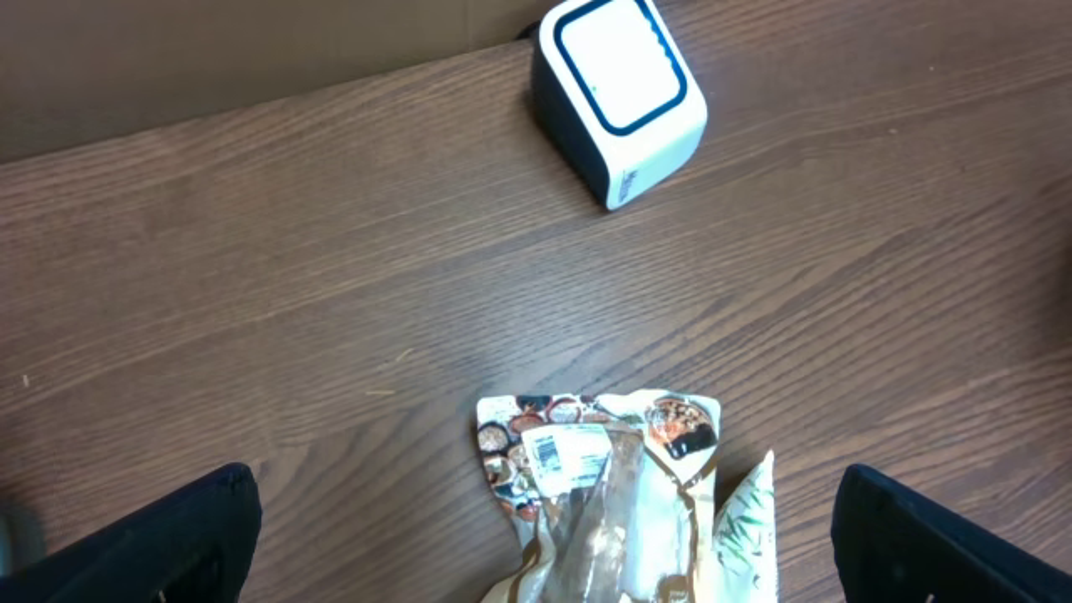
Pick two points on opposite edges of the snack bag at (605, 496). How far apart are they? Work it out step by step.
True span ≈ 13.1 cm
Opposite edges: (496, 496), (712, 496)
Apparent span = 712 − 496 = 216 px
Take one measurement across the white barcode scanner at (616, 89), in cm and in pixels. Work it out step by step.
True span ≈ 10.2 cm
Opposite edges: (548, 131), (678, 52)
Apparent span = √((678 − 548)² + (131 − 52)²) = 152 px
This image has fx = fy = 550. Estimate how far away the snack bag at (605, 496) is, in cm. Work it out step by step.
Depth = focal length × true span ÷ apparent span = 550 × 13.1 ÷ 216 = 33.4 cm
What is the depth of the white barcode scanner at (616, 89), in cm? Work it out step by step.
Depth = focal length × true span ÷ apparent span = 550 × 10.2 ÷ 152 = 36.9 cm
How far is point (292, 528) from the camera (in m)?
0.329
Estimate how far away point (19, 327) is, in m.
0.347
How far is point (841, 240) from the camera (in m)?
0.419
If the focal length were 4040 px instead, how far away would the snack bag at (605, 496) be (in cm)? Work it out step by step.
Depth = focal length × true span ÷ apparent span = 4040 × 13.1 ÷ 216 = 245.0 cm
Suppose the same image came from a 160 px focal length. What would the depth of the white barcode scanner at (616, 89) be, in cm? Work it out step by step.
Depth = focal length × true span ÷ apparent span = 160 × 10.2 ÷ 152 = 10.7 cm
